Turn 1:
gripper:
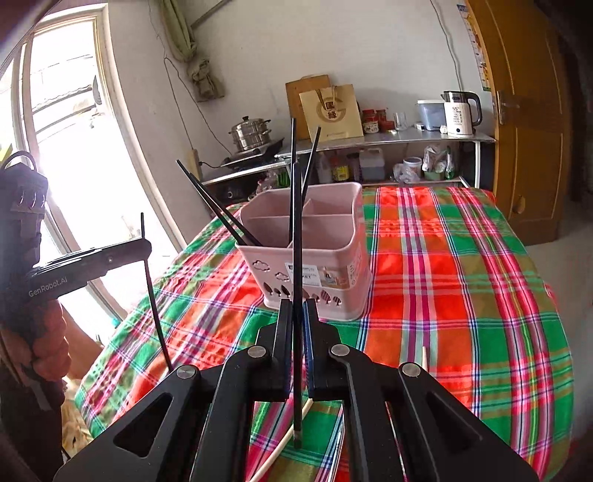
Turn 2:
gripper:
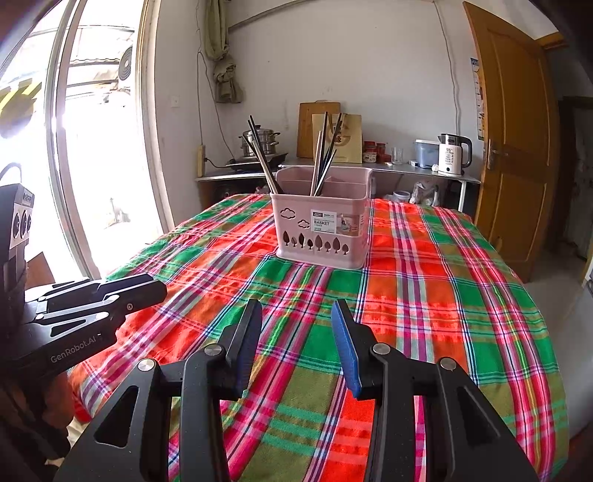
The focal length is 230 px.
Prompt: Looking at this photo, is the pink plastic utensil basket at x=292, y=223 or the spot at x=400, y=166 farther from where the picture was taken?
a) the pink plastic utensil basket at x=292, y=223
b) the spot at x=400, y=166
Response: b

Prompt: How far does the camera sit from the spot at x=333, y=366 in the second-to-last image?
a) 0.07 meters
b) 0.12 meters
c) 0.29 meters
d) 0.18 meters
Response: a

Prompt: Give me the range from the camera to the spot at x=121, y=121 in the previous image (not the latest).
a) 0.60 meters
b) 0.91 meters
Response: b

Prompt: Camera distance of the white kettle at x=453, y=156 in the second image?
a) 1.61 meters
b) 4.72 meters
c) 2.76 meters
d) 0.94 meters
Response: d

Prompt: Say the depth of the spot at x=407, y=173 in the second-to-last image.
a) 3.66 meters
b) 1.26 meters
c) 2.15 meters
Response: b

